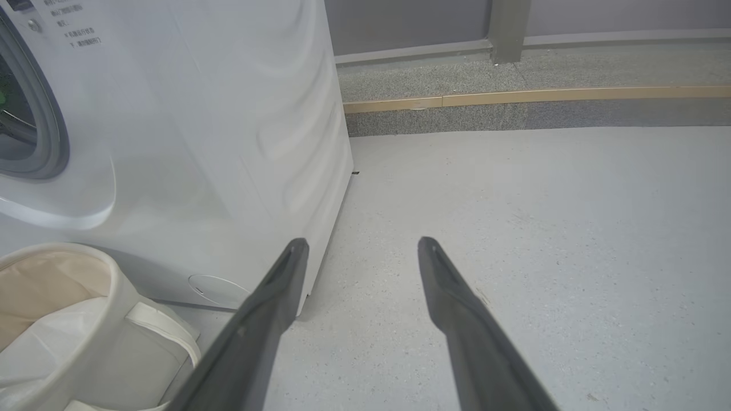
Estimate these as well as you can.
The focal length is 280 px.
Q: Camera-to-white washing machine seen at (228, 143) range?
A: 288 millimetres
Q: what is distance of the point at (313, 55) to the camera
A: 477 millimetres
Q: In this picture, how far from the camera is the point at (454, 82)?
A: 841 millimetres
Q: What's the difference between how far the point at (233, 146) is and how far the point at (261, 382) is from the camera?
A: 225 millimetres
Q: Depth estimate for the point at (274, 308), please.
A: 83 millimetres
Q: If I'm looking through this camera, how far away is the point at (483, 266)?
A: 509 millimetres
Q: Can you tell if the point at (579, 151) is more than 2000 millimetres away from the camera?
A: no
